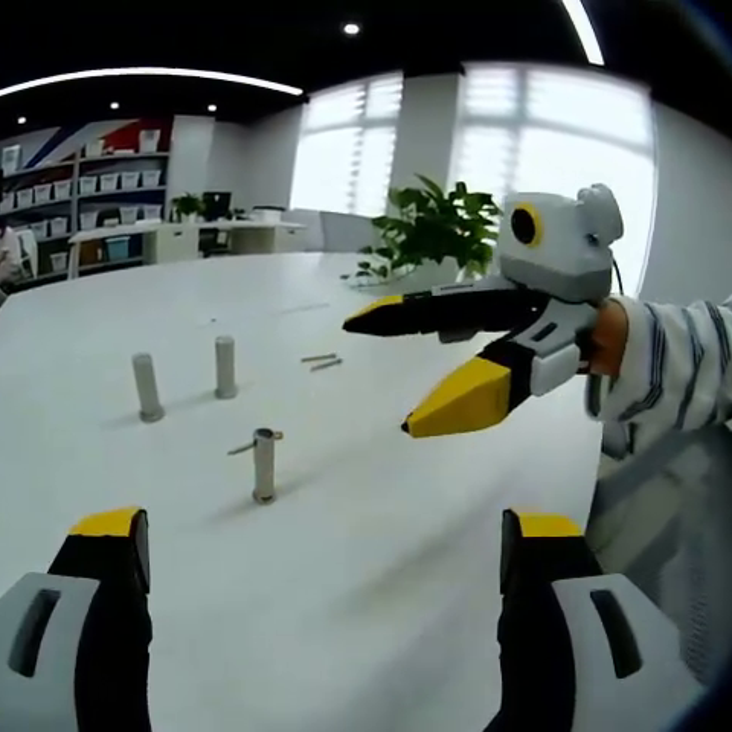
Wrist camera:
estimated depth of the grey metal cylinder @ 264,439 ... 19.6 cm
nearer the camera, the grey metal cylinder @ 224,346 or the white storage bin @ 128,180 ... the grey metal cylinder
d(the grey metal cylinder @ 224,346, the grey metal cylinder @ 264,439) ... 14.5 cm
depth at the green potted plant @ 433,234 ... 80.2 cm
